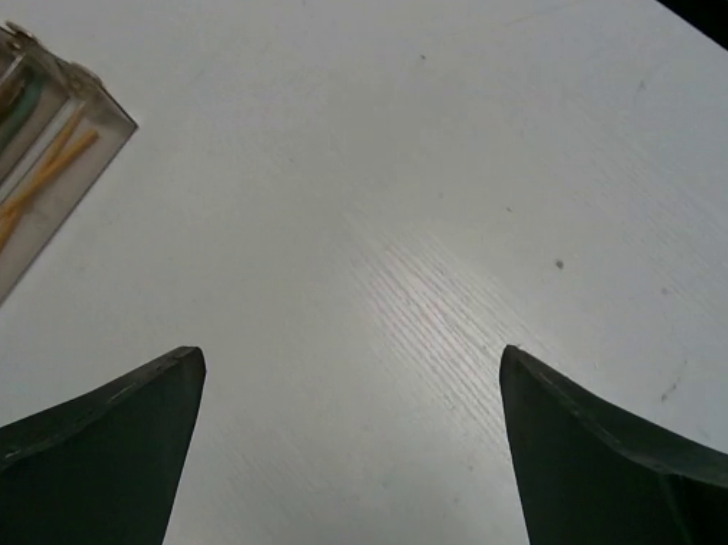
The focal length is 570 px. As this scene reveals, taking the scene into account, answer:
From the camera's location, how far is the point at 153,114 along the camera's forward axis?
50.0 centimetres

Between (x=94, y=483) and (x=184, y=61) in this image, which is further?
(x=184, y=61)

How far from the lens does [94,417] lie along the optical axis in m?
0.094

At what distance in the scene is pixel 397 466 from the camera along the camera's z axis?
1.238 feet

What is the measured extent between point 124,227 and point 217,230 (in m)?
0.082

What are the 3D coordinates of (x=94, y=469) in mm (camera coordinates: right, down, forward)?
(-45, 33, 92)

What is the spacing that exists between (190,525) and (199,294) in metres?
0.169

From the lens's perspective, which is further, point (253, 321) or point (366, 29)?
point (366, 29)

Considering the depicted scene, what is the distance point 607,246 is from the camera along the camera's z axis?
402mm

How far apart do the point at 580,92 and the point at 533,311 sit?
0.595 ft

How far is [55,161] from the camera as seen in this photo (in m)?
0.497

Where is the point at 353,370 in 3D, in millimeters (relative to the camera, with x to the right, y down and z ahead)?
(-8, 70, 403)

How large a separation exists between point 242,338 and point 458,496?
7.54 inches

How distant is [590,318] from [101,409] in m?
0.356

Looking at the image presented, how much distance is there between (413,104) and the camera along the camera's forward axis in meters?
0.463

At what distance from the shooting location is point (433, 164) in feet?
1.453

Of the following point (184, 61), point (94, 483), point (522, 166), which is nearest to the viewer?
point (94, 483)

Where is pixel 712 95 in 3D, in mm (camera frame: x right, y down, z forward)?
(265, -134, 425)

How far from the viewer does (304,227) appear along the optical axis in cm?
44.4

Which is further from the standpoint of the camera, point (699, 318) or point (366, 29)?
point (366, 29)

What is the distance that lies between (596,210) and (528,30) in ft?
0.546

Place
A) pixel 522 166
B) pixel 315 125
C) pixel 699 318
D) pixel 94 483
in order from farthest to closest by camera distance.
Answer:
1. pixel 315 125
2. pixel 522 166
3. pixel 699 318
4. pixel 94 483

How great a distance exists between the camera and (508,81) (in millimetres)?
456
